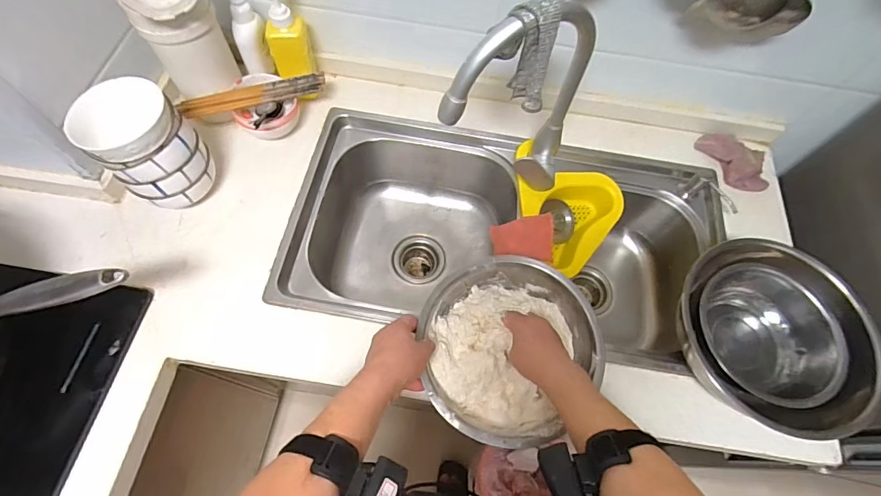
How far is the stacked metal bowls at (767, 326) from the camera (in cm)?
62.2
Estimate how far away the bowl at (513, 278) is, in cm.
58.8
